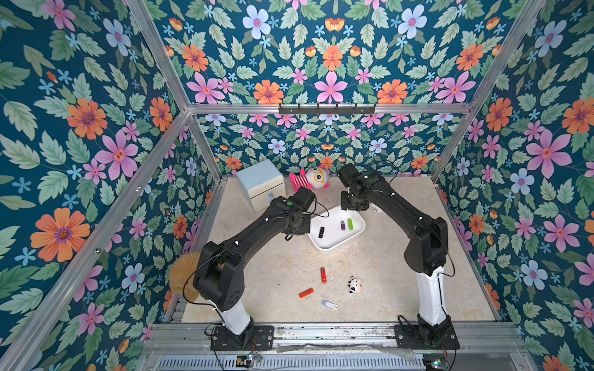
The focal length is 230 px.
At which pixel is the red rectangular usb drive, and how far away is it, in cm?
(309, 291), 84.9 cm
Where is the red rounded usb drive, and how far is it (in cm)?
(322, 270), 90.1 cm
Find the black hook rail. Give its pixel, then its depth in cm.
(282, 110), 94.1 cm
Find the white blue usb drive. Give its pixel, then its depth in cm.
(326, 303), 81.9 cm
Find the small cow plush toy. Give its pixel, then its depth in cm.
(355, 284), 84.3 cm
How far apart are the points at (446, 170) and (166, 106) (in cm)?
130.2
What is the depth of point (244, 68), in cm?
83.8
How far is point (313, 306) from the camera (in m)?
0.824
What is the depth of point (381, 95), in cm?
92.3
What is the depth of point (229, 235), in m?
1.011
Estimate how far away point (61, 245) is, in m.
0.510
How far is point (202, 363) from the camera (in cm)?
71.3
